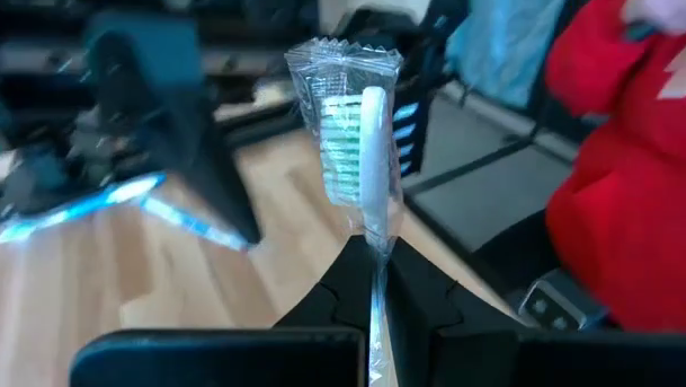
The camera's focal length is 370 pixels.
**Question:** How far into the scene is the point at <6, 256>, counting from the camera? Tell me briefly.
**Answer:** Depth: 15.6 in.

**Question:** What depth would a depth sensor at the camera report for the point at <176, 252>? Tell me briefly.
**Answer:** The depth is 15.4 in.

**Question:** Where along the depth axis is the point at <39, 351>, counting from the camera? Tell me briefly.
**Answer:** It's 12.2 in away.

